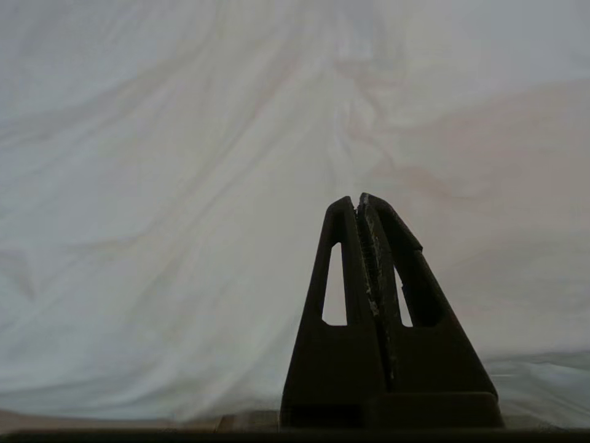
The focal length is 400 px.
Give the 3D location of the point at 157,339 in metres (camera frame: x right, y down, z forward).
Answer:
(-0.162, 0.141, 0.487)

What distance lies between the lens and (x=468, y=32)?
326 millimetres

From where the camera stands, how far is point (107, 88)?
67.5 cm

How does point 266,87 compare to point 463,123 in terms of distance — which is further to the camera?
point 266,87

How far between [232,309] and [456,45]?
349 mm

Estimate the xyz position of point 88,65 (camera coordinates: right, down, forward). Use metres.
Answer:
(-0.353, -0.268, 0.721)

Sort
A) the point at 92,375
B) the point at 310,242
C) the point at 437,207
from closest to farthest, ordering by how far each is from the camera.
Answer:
1. the point at 437,207
2. the point at 310,242
3. the point at 92,375

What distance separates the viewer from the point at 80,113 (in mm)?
678

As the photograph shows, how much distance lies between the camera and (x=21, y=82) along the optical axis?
30.67 inches

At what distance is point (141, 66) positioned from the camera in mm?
660

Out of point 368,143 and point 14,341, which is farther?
point 14,341

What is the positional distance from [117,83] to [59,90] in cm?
13.4

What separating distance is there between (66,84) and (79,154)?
0.176 meters

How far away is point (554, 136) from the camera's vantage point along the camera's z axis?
268 mm

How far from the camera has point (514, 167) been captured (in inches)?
10.48

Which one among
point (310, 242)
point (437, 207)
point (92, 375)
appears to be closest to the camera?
point (437, 207)

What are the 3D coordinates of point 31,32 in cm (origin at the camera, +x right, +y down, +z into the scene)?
(-51.9, -37.3, 84.0)

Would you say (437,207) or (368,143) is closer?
(437,207)

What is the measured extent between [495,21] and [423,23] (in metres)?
0.062

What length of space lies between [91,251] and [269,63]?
0.347 m

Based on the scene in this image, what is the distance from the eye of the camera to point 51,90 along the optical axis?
0.736m

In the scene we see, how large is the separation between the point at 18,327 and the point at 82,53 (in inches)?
18.51

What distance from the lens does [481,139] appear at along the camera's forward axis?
0.951 ft
